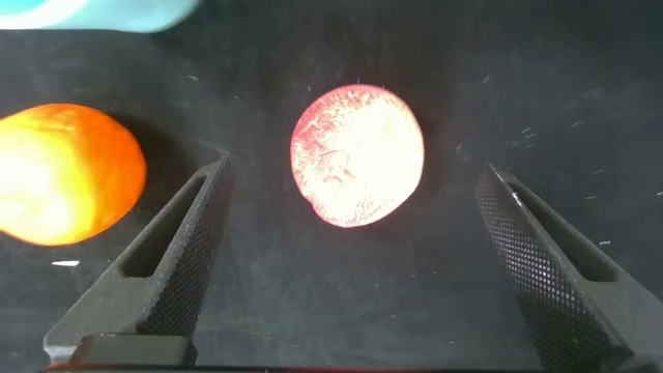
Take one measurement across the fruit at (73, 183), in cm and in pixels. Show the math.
True span ≈ 7.2 cm
Edges: (73, 105), (73, 242)
Span in pixels = 242 - 105 = 137 px
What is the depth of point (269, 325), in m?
0.271
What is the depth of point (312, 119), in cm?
15.5
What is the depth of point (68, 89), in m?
0.202
